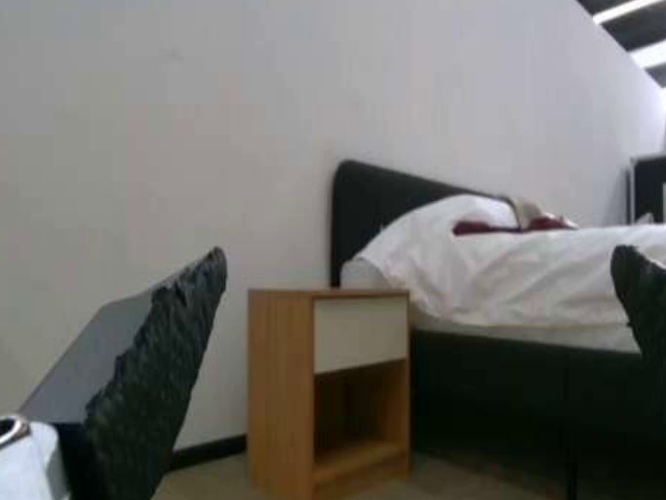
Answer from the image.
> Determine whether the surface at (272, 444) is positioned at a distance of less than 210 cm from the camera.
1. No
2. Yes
2. Yes
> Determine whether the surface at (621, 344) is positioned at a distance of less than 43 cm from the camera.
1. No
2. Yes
1. No
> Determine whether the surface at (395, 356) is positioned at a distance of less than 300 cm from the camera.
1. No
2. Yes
2. Yes
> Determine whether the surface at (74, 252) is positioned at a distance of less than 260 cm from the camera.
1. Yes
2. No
1. Yes
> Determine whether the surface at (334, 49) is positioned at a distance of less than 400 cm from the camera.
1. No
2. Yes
2. Yes
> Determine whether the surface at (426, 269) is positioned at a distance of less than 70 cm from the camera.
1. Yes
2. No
2. No
